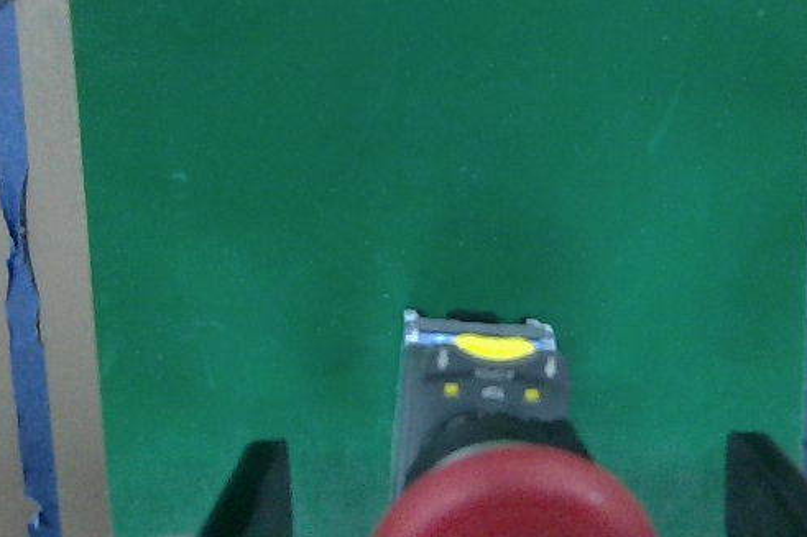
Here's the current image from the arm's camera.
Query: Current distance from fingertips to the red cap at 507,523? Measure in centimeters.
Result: 4.0
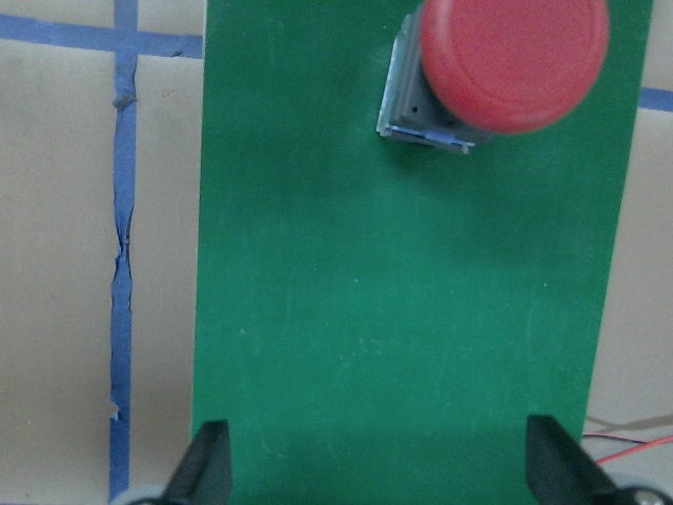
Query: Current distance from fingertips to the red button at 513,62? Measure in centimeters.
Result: 11.7
